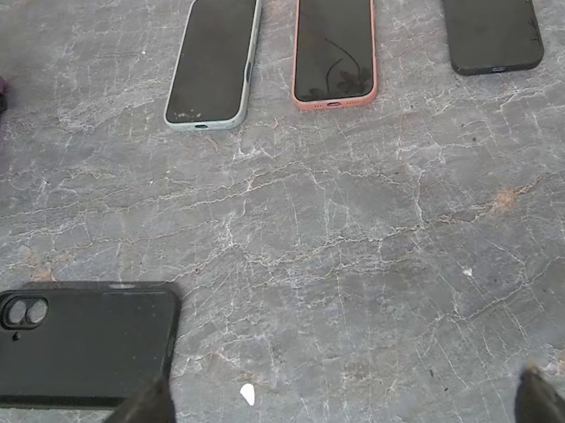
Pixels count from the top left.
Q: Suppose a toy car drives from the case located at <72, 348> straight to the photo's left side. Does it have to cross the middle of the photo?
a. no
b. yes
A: a
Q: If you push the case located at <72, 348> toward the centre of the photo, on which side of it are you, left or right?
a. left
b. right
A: a
